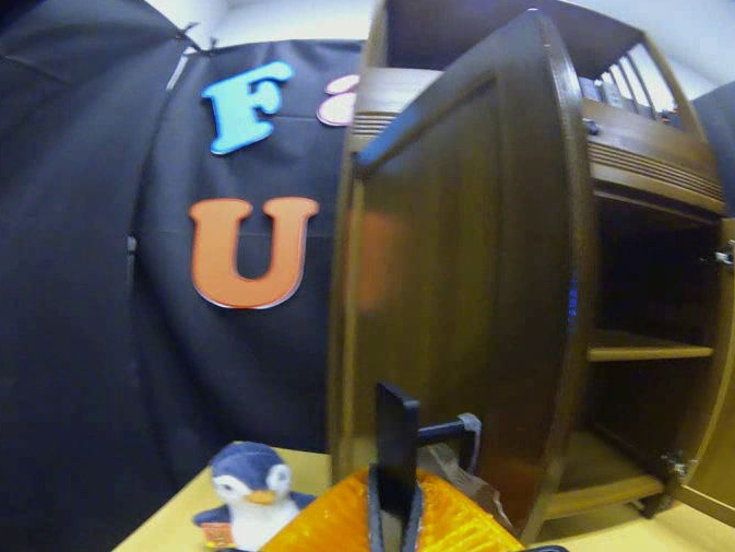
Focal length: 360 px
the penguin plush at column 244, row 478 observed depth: 30.3 cm
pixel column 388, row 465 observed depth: 11.0 cm
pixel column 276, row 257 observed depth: 79.0 cm
